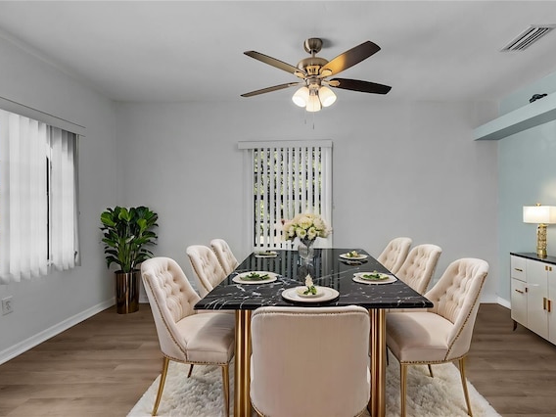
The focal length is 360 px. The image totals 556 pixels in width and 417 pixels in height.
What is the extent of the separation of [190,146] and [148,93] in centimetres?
85

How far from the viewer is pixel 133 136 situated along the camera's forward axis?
5076 mm

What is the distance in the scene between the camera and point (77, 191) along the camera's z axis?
159 inches

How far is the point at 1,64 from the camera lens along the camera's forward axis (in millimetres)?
3090

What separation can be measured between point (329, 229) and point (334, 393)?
149 centimetres

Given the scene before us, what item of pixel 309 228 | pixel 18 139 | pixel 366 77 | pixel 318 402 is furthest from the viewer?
pixel 366 77

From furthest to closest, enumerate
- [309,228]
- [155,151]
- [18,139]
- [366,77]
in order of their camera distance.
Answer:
1. [155,151]
2. [366,77]
3. [18,139]
4. [309,228]

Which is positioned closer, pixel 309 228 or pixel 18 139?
pixel 309 228

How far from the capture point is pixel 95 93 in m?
4.55

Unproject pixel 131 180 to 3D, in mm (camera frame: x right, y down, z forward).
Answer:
(-2046, -392, 5093)

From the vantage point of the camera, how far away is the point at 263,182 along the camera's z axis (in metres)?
4.97

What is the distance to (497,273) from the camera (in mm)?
4762

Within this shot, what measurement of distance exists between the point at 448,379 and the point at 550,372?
35.0 inches

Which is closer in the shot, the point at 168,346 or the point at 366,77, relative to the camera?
the point at 168,346

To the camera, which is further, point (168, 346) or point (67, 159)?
point (67, 159)

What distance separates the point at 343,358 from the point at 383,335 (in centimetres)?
67

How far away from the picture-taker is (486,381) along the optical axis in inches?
102

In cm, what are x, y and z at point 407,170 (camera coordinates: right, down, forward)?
(178, -52, 485)

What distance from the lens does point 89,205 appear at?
441 centimetres

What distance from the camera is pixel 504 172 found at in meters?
4.63

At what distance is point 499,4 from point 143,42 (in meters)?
2.81

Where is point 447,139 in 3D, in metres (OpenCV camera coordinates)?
(2.32, -0.94, 4.81)

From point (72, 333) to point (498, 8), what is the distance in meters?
4.73
